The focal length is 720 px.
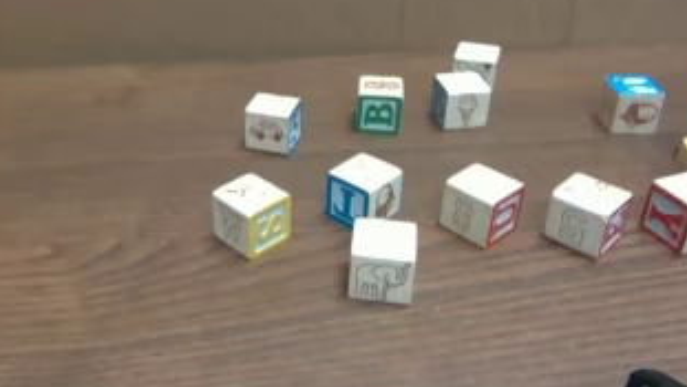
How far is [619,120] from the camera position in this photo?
0.517m

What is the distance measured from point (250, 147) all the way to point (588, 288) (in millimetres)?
221

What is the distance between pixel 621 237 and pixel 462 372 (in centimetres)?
14.5

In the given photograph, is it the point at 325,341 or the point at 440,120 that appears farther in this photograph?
the point at 440,120

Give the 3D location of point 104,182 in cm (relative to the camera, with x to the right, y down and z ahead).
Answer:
(-15.1, -0.7, 43.9)

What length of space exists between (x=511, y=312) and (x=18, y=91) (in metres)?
0.407

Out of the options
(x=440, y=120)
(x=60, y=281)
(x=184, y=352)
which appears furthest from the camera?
(x=440, y=120)

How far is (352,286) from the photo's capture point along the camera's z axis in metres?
0.358

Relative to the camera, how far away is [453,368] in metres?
0.332

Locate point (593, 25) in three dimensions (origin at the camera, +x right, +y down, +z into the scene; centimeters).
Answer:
(21.3, -14.7, 65.7)

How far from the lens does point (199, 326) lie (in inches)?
13.41

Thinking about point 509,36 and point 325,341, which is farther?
point 509,36

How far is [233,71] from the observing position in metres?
0.589

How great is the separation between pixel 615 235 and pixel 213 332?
0.715ft

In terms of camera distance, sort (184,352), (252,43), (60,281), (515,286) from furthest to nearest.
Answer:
1. (252,43)
2. (515,286)
3. (60,281)
4. (184,352)

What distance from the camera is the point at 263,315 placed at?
1.148 feet

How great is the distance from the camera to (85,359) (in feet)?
1.036

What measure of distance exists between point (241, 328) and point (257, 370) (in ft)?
0.091

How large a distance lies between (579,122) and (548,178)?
3.40 inches

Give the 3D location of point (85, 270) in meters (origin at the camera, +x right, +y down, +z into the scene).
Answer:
(-0.137, 0.041, 0.366)

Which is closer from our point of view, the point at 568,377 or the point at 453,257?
the point at 568,377

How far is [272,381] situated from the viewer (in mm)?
316

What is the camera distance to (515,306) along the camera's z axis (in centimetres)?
36.9
